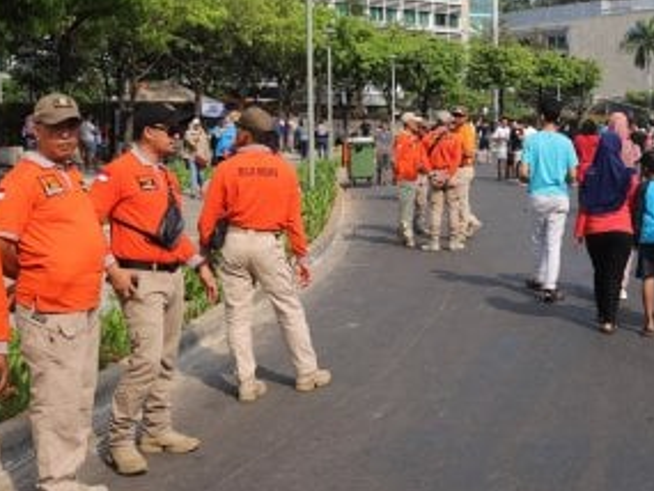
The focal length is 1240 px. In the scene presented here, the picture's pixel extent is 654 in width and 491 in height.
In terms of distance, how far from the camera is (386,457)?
6337mm

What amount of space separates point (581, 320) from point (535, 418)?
3565mm

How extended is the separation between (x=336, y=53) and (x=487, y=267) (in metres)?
52.0

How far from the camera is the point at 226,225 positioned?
24.8 ft

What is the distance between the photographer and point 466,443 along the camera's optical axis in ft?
21.5

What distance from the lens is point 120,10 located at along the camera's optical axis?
28306mm

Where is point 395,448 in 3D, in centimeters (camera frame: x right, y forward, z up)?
(36, 651, -106)

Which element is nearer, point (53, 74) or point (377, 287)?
point (377, 287)

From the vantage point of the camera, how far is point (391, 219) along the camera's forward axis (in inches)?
823

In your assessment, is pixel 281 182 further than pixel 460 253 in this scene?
No

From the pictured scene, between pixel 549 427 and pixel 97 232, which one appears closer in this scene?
pixel 97 232

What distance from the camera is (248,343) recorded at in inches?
309

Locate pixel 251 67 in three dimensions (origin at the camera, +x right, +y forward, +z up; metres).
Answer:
(-3.69, 62.25, 8.79)

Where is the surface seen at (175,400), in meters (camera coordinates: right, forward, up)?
(-0.94, 7.93, -0.97)

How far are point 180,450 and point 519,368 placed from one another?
2.82 m

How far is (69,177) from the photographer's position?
5351mm

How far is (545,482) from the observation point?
5.75 m

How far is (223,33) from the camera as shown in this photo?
5584 cm

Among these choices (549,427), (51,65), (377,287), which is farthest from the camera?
(51,65)

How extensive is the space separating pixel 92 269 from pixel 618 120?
925 centimetres

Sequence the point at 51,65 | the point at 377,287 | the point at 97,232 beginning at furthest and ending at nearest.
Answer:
the point at 51,65
the point at 377,287
the point at 97,232

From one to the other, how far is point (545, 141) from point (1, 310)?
746 cm

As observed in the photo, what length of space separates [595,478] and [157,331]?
2246 mm
